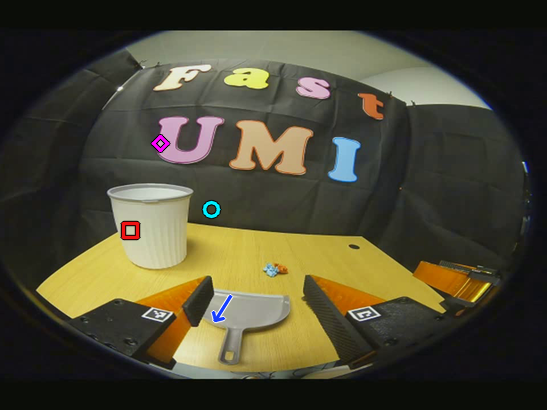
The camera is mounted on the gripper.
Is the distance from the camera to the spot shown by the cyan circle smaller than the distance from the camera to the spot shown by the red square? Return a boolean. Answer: false
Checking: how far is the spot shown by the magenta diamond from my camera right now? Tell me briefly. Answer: Roughly 0.655 m from the viewpoint.
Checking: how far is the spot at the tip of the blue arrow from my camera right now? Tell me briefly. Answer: About 0.264 m from the camera.
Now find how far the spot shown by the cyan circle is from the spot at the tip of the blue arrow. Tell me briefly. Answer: It's about 0.580 m.
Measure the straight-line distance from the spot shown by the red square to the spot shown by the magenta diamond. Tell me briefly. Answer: I get 0.535 m.
